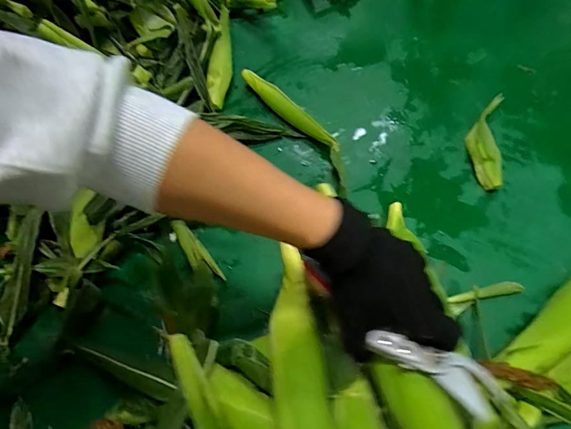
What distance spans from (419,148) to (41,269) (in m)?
0.544

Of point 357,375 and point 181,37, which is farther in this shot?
point 181,37

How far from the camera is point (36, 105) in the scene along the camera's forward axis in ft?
0.680

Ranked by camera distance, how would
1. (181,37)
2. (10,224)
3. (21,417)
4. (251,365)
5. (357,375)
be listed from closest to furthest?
1. (357,375)
2. (251,365)
3. (21,417)
4. (10,224)
5. (181,37)

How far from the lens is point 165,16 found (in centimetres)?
68.3

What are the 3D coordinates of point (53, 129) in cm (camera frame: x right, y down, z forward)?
(-12.1, -4.5, 20.7)

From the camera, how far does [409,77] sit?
0.628 metres

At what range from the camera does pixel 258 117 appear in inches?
23.89

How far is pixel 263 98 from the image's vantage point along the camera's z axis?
2.089 ft

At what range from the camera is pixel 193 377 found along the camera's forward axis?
0.351m

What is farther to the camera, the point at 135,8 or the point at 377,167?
the point at 135,8

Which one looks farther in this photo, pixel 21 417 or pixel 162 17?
pixel 162 17

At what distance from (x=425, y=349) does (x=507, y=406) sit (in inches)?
4.32

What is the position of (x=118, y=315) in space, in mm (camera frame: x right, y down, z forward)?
(-217, 134, 509)

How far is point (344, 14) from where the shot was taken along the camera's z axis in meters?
0.778

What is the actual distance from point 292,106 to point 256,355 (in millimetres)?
393

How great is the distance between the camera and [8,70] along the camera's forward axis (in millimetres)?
202

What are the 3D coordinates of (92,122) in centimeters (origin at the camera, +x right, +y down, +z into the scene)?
(-10.6, -5.1, 21.5)

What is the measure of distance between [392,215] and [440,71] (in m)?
0.328

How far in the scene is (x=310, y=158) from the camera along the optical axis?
58.0 cm

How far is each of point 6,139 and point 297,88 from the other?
0.523 metres

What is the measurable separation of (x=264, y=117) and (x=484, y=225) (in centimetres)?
37.6

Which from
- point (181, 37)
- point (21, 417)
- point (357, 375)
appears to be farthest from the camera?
point (181, 37)
